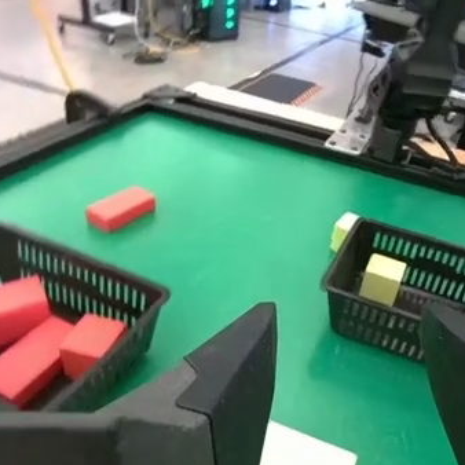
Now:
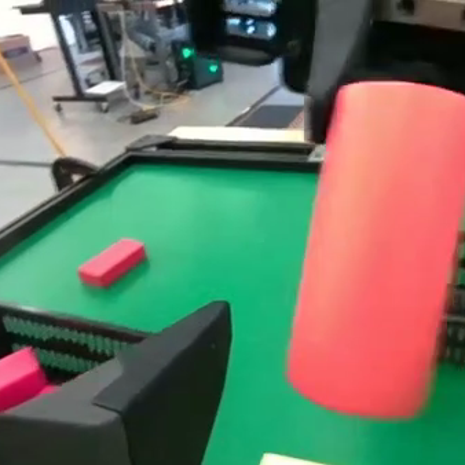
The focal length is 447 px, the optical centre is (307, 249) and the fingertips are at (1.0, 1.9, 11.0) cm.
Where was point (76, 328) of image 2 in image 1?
[88, 268]
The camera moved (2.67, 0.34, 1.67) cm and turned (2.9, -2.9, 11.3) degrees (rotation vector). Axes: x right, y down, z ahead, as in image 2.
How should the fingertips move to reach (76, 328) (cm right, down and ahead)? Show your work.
Same point in image 1: (88, 268)
Lens distortion: small
With the camera's turn undone = (88, 268) rotated by (-2.9, 2.9, -11.3) degrees = (124, 330)
Shift in x = 124 − 76 = 48 px
Pixels from centre = 124 − 307 = -183 px
Depth = (focal length × move right − pixels from centre × move ahead) ÷ shift = (447 × 2.67 − (-183) × 1.67) ÷ 48 = (1193.49 − (-305.61)) ÷ 48 = 1499.1 ÷ 48 = 31.2 cm
Right of the camera ≈ -16.3 cm
Down from the camera ≈ 5.5 cm
Offset = (right, down, depth) − fingertips = (-16.3, 5.5, 31.2) − (1.0, 1.9, 11.0) = (-17.3, 3.6, 20.2) cm
Between the fingers? no
